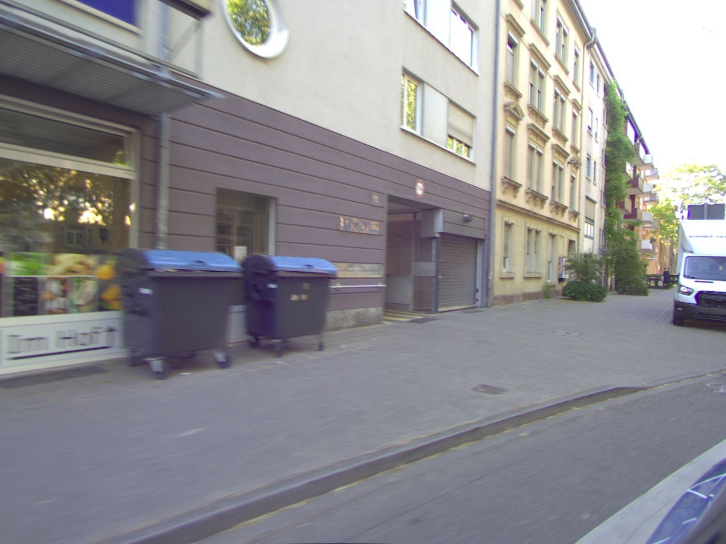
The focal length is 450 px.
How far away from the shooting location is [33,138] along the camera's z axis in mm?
6307

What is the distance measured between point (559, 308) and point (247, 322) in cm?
1221

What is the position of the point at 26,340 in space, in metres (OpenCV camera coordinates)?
(-3.80, 0.75, 4.90)

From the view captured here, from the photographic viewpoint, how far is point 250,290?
22.2 feet

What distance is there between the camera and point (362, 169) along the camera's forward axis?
31.8 ft

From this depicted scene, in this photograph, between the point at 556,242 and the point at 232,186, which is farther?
the point at 556,242

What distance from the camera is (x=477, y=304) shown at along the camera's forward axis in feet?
50.6

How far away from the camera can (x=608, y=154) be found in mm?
32754

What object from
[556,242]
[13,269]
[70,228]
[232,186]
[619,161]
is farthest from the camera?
[619,161]

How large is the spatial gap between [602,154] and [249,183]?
29.9m

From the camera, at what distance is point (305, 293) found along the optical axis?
22.3ft

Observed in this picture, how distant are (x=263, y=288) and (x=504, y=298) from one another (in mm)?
12100

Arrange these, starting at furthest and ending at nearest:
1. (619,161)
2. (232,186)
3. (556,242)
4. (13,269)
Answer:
(619,161)
(556,242)
(232,186)
(13,269)

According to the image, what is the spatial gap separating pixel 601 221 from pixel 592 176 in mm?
4211

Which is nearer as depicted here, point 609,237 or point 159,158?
point 159,158

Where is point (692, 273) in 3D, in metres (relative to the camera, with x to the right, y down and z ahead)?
(9.35, 0.05, 13.33)

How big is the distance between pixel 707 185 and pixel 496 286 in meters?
75.6

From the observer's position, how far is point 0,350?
4.73m

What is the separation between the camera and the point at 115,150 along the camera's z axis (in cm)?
636

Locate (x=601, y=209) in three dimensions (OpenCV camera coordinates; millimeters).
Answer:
(16001, -4034, 31067)

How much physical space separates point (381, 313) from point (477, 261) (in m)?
4.84

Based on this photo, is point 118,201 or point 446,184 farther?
point 446,184

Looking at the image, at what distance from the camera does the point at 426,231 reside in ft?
43.0
